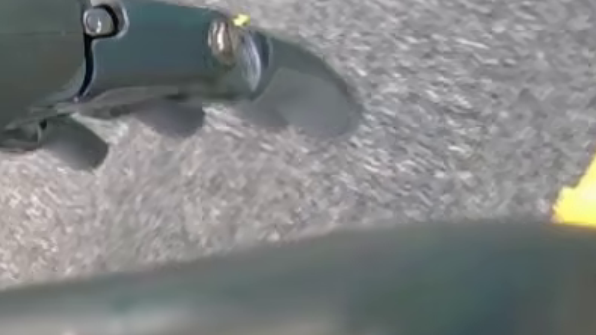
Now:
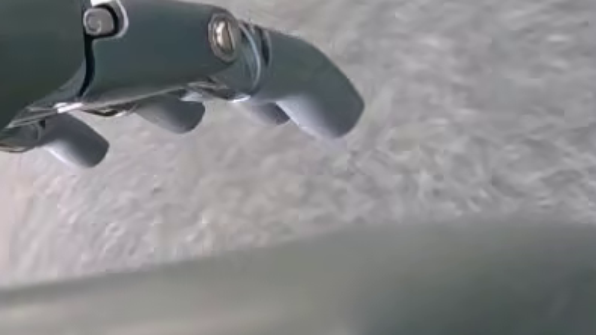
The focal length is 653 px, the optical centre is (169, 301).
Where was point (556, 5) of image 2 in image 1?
[264, 202]
